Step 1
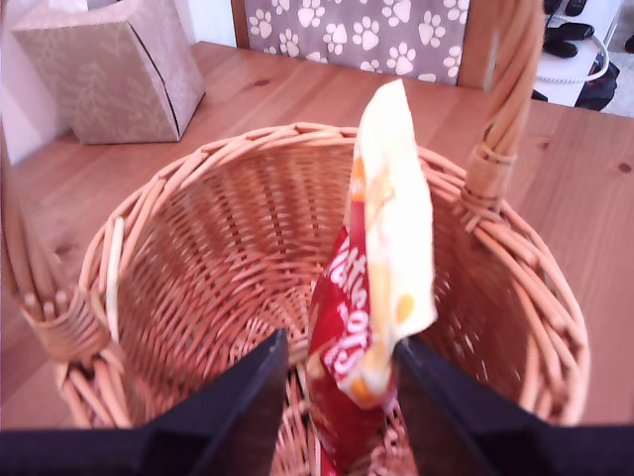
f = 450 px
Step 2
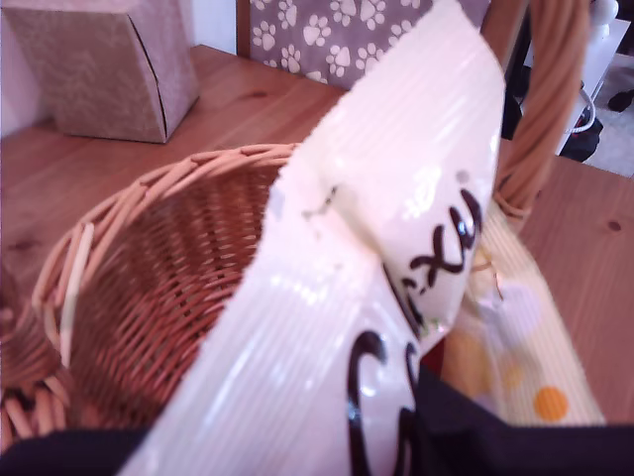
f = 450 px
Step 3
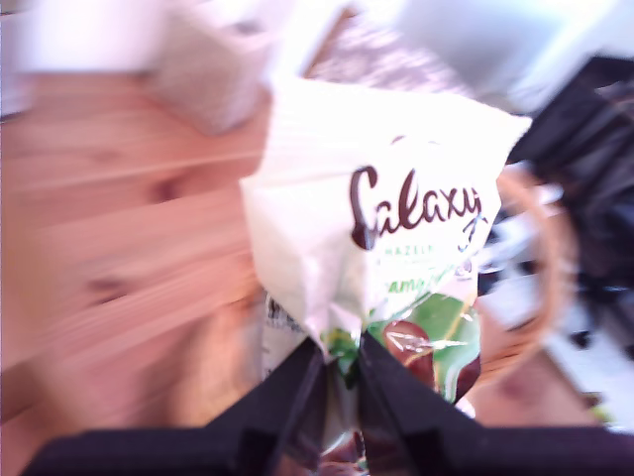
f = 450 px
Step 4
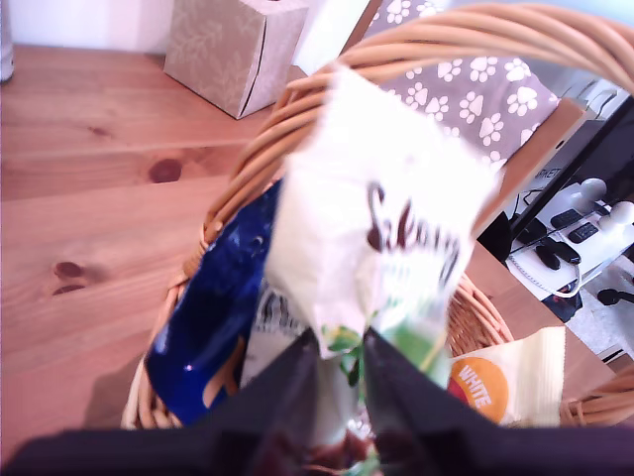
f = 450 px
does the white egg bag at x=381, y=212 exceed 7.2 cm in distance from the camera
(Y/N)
Y
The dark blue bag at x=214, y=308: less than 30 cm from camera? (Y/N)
Y
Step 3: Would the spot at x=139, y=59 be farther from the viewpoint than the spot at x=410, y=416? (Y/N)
Y
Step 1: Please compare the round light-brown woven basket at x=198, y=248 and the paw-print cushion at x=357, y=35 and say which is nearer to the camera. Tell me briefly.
Closer: the round light-brown woven basket
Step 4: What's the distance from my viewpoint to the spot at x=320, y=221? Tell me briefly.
Somewhere near 10.9 cm.
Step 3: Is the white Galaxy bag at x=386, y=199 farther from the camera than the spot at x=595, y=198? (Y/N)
N
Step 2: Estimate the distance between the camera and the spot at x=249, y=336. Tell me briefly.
It's 6.5 cm away.
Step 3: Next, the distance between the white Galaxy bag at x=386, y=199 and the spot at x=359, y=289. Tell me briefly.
My estimate is 2.5 cm.
